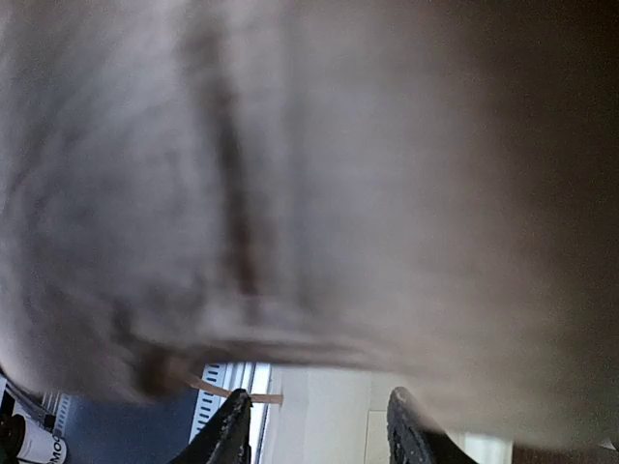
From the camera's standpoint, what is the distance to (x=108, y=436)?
414mm

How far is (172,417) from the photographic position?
413 mm

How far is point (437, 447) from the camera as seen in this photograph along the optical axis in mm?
58

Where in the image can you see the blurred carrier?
(309, 174)

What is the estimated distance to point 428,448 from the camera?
0.06m

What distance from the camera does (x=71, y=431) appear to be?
1.426ft

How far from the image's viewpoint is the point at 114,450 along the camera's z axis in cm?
39.7

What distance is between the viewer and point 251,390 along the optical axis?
41.0cm

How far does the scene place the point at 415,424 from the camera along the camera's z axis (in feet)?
0.22
